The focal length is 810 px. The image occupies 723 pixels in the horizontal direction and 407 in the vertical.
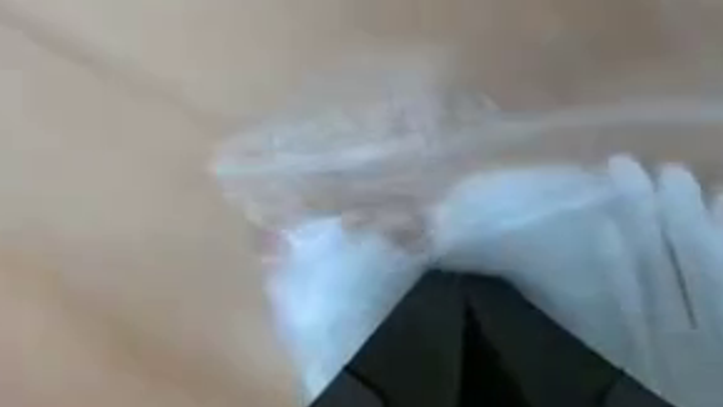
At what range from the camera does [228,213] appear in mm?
122

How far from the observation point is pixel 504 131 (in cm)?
10.2

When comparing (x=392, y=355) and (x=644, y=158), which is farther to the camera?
(x=644, y=158)

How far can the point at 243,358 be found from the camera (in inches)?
5.28

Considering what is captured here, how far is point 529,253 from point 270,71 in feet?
0.137

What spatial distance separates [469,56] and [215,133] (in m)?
0.039

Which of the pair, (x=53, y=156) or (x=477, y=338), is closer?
(x=477, y=338)

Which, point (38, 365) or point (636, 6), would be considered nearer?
point (636, 6)

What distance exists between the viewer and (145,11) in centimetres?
11.1

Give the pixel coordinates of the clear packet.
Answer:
(681,298)

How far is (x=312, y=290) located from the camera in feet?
0.395

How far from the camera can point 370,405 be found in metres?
0.068

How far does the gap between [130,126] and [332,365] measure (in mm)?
47

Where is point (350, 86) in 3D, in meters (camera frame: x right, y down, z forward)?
(-0.001, -0.015, 0.106)

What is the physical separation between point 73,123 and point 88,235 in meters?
0.020

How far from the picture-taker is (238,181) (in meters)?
0.118

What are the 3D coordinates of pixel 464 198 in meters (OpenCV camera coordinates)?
(0.014, -0.001, 0.106)

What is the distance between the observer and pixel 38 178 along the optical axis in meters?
0.131
